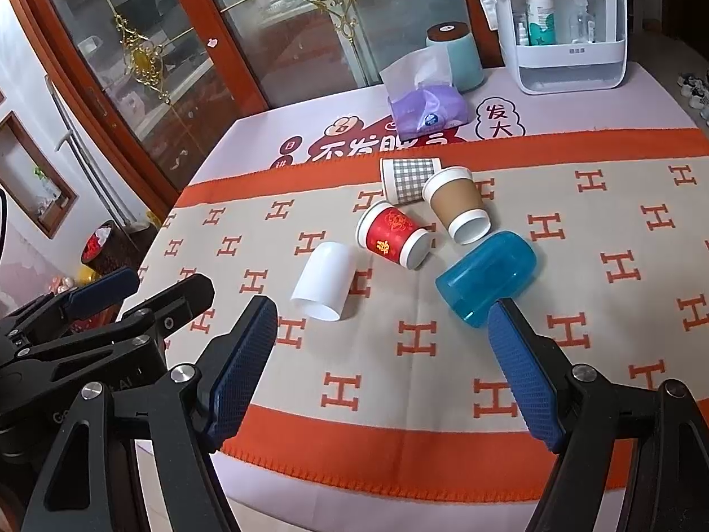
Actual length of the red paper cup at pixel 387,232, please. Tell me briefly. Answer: Probably 99 mm.
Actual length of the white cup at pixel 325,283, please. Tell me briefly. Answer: Probably 108 mm.
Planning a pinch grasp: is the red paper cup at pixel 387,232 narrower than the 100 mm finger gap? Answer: yes
